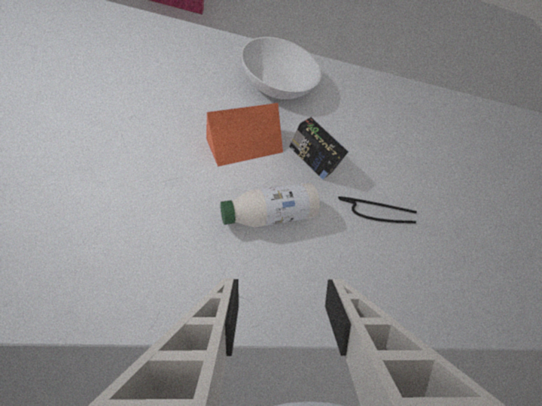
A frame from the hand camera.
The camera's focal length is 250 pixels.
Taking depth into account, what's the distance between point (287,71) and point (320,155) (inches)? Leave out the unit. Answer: 9.2
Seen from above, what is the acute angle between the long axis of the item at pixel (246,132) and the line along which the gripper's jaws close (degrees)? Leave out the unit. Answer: 24
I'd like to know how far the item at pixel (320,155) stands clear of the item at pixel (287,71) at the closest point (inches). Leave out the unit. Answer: 2.6
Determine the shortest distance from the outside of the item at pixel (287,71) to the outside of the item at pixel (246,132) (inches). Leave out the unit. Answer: 1.7
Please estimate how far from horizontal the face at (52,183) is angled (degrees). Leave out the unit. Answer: 0
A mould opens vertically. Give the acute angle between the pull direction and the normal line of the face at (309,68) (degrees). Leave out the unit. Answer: 62
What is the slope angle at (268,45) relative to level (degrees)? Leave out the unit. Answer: 65
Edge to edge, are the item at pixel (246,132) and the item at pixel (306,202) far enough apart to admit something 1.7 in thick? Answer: yes
